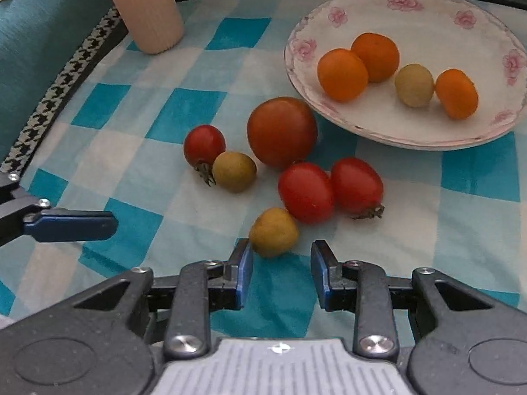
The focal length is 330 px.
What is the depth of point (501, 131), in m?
0.149
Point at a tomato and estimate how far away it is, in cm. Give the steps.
Pixel: (306, 192)
Endpoints: (297, 164), (315, 223)
Apparent size = √((315 - 297)² + (223 - 164)²) = 62 px
Physical size ≈ 3.3 cm
Distance from the camera = focal length · physical size / apparent size = 330 · 3.3 / 62 = 17.6 cm
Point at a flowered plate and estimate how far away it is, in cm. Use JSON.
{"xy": [439, 31], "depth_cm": 23.4}
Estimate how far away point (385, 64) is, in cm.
20.8
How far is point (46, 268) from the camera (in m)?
0.197
